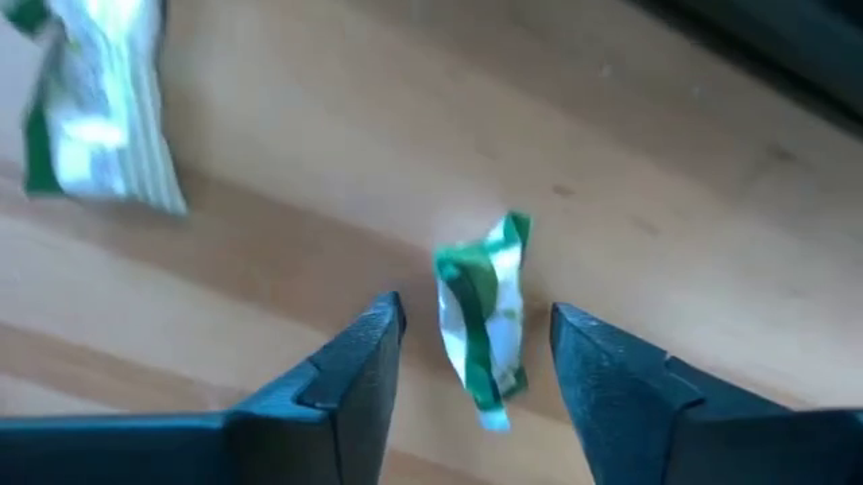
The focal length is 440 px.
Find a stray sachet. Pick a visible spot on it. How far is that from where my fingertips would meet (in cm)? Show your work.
Where the fingertips would meet: pixel (480, 319), depth ≈ 10.9 cm
Stray sachet: pixel (478, 267), depth ≈ 9.1 cm
Forward = object depth - fingertip depth = 9.1 - 10.9 = -1.8 cm
Right of the fingertips ≈ -0.2 cm
Down from the fingertips ≈ -1.4 cm
Total distance = √(forward² + right² + down²) = √((-1.8)² + (-0.2)² + (-1.4)²) = 2.3 cm
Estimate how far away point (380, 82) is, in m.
0.086
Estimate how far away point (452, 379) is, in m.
0.113
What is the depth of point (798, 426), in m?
0.042
